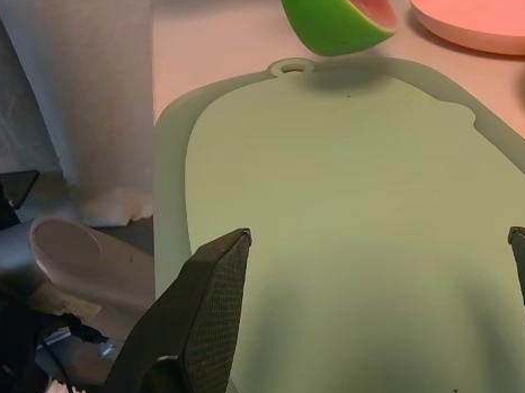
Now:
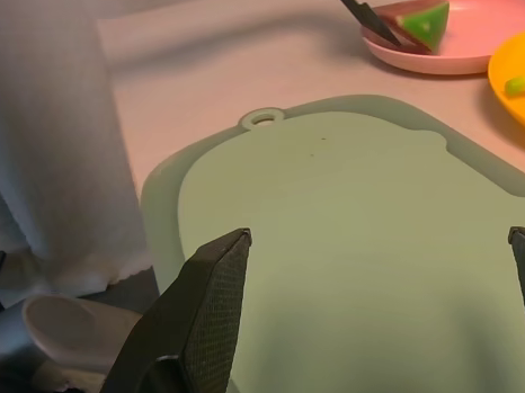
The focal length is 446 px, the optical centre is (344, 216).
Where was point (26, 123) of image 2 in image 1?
[71, 49]
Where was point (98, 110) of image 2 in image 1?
[142, 47]
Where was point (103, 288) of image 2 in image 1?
[124, 223]
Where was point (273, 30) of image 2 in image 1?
out of view
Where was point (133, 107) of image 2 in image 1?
[167, 40]
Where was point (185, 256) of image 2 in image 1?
[186, 189]
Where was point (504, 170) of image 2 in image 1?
out of view
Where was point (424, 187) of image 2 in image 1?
[441, 159]
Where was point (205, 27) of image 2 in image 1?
out of view
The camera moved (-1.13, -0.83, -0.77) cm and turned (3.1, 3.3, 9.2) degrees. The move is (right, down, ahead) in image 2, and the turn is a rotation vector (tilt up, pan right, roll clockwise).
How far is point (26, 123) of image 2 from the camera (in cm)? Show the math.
Match in image 1: (71, 49)
Lens distortion: small
Corrected for the turn = (71, 49) rotated by (-3.1, -3.3, -9.2) degrees = (17, 118)
Disparity in x = 17 - 26 = -9 px, too small to triangulate
Depth ≈ 86.8 cm
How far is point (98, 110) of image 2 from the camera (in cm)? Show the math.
Match in image 1: (142, 47)
Lens distortion: small
Corrected for the turn = (142, 47) rotated by (-3.1, -3.3, -9.2) degrees = (91, 106)
Disparity in x = 91 - 98 = -7 px, too small to triangulate
Depth ≈ 92.1 cm
